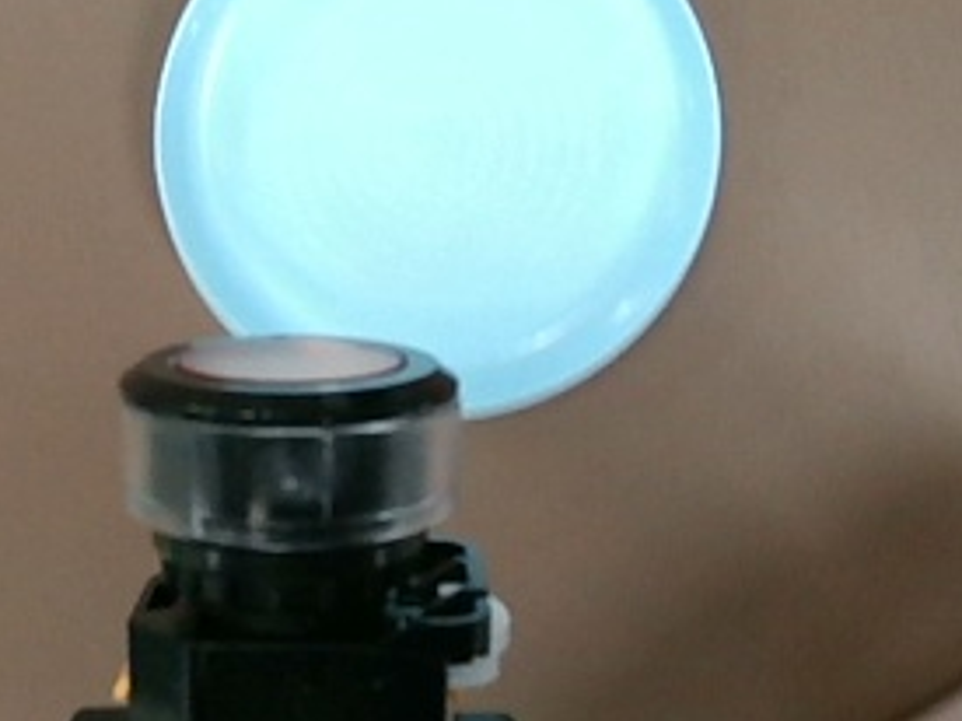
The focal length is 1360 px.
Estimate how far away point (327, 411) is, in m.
0.134
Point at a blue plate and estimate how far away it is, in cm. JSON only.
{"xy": [439, 117], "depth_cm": 45.6}
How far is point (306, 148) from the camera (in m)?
0.459
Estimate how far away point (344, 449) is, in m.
0.134
